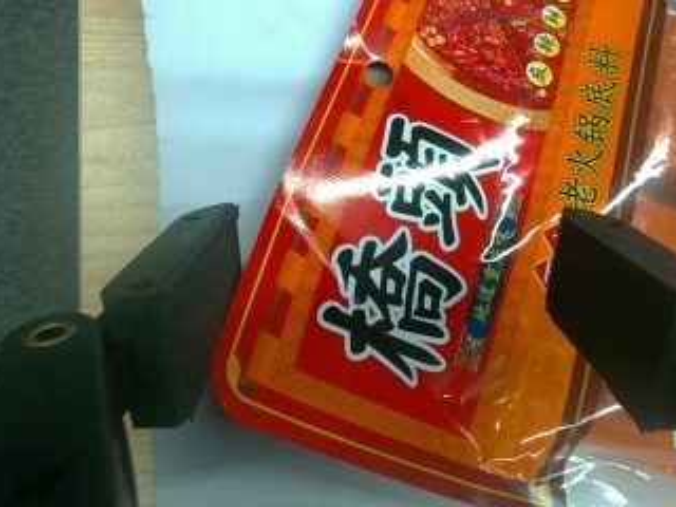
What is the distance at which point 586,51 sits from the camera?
0.444ft

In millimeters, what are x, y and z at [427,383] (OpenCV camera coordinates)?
(21, 30, 106)

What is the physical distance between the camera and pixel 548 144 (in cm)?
12.6

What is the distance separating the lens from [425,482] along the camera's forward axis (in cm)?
10.1

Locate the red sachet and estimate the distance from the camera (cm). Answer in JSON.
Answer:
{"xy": [427, 263], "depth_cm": 11.3}

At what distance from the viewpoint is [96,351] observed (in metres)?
0.07

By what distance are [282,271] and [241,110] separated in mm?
46

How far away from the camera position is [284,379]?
10.1 cm

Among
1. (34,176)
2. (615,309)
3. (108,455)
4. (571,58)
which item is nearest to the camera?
(108,455)

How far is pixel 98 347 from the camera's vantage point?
67 mm

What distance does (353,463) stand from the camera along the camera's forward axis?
0.10 metres

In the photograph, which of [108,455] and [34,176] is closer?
[108,455]

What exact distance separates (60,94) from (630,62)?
89.2 cm

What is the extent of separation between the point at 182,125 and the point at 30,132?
824mm

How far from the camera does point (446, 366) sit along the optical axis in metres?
0.11

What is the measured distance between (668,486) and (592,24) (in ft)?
0.44

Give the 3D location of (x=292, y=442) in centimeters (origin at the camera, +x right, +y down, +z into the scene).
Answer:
(-1.0, 4.0, 9.8)

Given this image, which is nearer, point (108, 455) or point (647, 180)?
point (108, 455)
